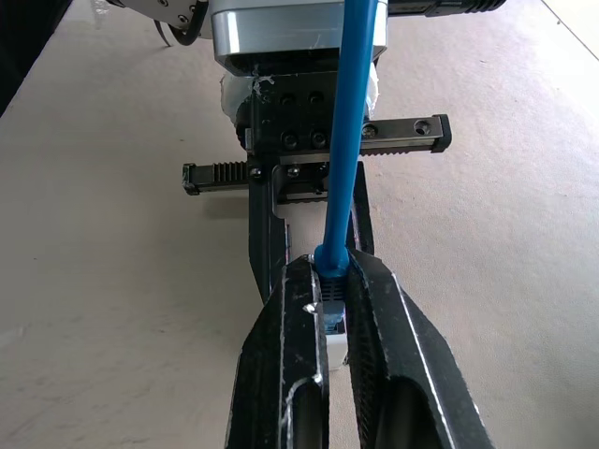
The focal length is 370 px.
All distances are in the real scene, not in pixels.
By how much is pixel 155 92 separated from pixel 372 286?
203 millimetres

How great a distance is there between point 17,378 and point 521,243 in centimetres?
21.6

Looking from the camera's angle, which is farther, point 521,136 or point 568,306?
point 521,136

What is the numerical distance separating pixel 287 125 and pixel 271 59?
0.020 m

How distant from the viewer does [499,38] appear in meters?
0.251

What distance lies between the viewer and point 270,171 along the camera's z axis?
0.417 feet

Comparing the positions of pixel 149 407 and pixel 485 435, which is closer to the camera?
pixel 485 435

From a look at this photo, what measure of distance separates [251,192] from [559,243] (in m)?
0.144

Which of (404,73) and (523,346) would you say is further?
(404,73)

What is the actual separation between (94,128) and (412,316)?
20.6 centimetres

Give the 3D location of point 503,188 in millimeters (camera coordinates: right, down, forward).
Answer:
(105, -19, 185)

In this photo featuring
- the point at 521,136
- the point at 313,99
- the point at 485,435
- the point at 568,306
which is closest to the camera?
the point at 485,435

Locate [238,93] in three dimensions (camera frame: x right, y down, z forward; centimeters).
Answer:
(-2.0, -4.7, 13.0)

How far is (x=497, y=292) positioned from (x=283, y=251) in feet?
0.320

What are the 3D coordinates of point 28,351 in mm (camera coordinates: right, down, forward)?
(-103, 49, 141)

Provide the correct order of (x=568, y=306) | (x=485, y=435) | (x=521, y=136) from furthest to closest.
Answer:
1. (x=521, y=136)
2. (x=568, y=306)
3. (x=485, y=435)

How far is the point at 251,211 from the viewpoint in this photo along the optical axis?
0.126 metres

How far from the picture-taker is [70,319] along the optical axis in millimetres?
148

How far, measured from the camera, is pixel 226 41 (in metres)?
0.101

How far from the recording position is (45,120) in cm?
21.1

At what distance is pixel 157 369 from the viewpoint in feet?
0.452

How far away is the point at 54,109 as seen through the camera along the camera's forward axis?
0.215 meters

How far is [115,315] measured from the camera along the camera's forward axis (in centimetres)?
14.9
